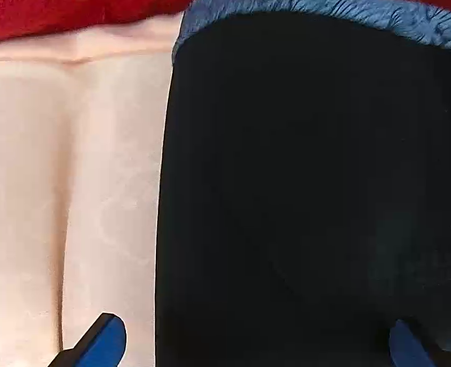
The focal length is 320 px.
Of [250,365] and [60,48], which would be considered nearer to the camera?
[250,365]

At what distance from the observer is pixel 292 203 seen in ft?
0.402

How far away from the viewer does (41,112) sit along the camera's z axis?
217 mm

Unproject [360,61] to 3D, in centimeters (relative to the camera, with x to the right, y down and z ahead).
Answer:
(6.7, -6.4, 14.6)

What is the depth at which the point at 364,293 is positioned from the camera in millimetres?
111

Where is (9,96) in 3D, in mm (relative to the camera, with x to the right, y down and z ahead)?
(-186, -80, 222)

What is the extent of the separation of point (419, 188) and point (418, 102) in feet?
0.157

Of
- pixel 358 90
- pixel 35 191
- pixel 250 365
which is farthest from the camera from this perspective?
pixel 35 191

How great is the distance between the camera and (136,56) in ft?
0.745

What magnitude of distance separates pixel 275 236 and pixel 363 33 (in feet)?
0.392

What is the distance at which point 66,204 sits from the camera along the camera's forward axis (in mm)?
196

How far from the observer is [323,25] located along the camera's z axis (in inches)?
5.79

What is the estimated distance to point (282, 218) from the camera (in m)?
0.121

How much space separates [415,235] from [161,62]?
0.200 m

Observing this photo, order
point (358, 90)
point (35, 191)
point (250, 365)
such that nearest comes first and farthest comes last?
point (250, 365) < point (358, 90) < point (35, 191)

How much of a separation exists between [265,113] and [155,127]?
0.094 m

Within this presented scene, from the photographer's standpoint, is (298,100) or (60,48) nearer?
(298,100)

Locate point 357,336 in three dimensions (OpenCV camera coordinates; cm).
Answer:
(4.9, 5.6, 10.3)

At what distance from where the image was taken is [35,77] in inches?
9.05

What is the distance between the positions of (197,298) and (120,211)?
0.312 ft

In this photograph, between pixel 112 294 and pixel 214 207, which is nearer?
pixel 214 207

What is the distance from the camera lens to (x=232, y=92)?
139 mm

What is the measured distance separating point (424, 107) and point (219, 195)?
0.369 ft
